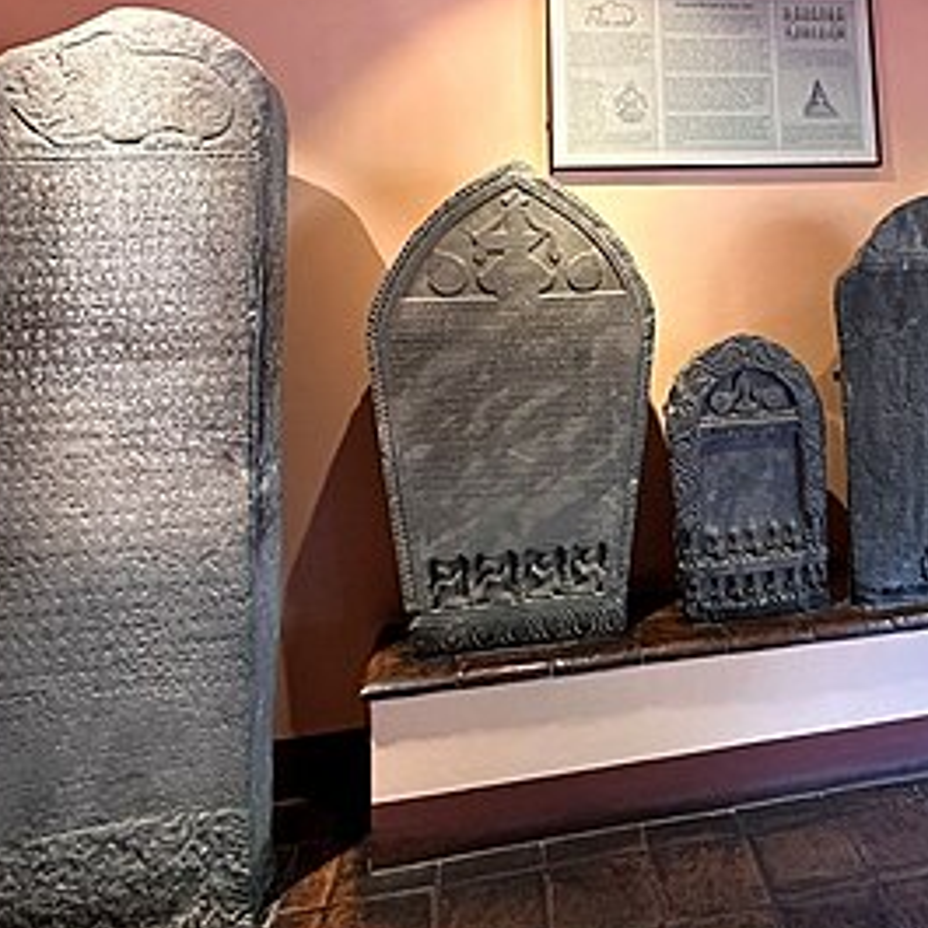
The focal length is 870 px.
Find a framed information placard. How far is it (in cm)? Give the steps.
Pixel: (709, 75)
Endpoints: (551, 68), (873, 78)
Size in the image = √((873 - 551)² + (78 - 68)²) = 322 px
True size ≈ 104.4 cm
Distance = focal length · true size / size in the image = 870 · 104.4 / 322 = 282.1 cm
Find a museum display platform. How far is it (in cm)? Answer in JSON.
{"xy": [723, 712], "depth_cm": 236.6}
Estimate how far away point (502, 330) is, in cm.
237.9
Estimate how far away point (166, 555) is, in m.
2.04
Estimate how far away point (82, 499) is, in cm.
203.1
